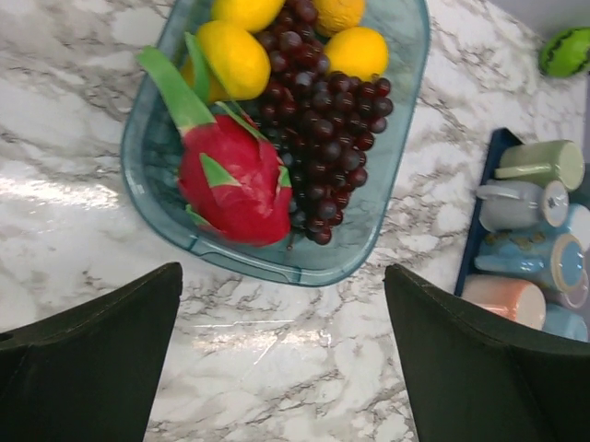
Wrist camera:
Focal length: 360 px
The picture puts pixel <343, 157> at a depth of 13.3 in.
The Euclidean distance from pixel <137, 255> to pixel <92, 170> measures 3.4 in.
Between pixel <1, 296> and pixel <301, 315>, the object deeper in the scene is pixel <301, 315>.
